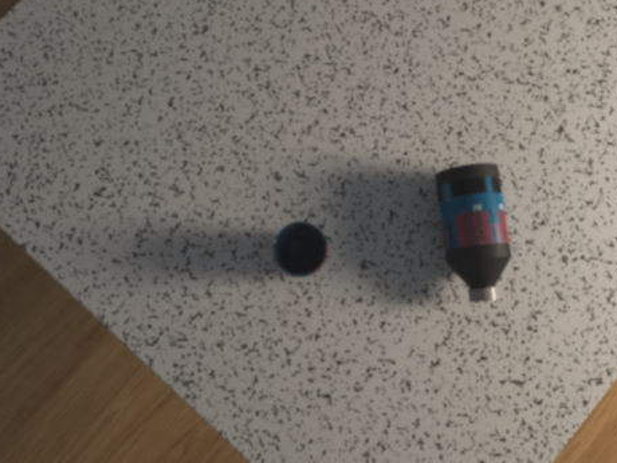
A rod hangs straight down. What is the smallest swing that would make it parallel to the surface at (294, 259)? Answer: Roughly 90 degrees.
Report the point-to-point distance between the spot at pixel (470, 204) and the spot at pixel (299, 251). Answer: Roughly 0.19 metres.
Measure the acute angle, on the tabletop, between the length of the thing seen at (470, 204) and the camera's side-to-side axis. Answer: Roughly 85 degrees.
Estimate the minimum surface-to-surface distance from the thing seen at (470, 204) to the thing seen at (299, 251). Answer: Roughly 0.13 metres.
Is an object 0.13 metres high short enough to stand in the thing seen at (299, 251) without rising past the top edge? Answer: No.
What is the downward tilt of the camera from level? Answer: Roughly 82 degrees.
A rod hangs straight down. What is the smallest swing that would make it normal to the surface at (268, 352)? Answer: Roughly 0 degrees.
